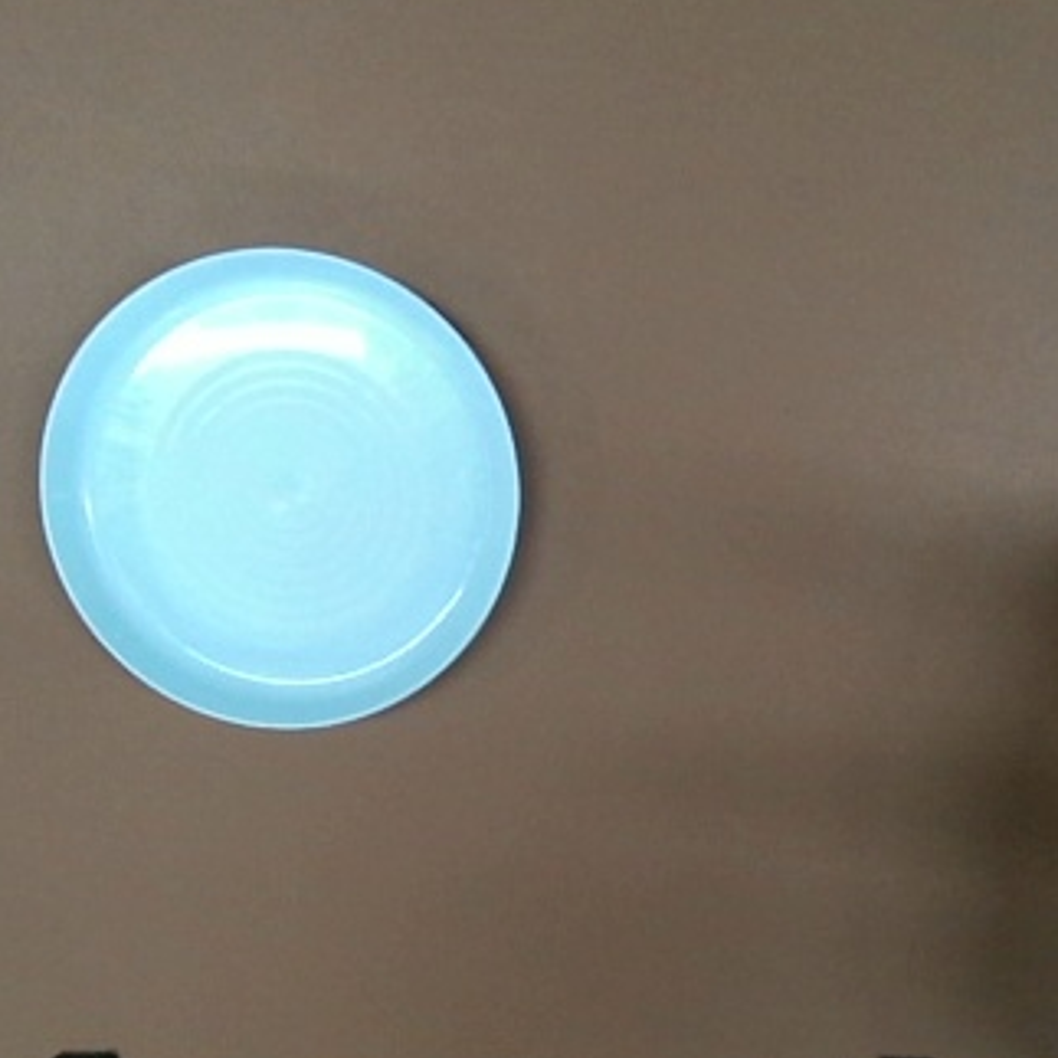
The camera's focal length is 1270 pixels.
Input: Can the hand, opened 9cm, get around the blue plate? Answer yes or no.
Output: no
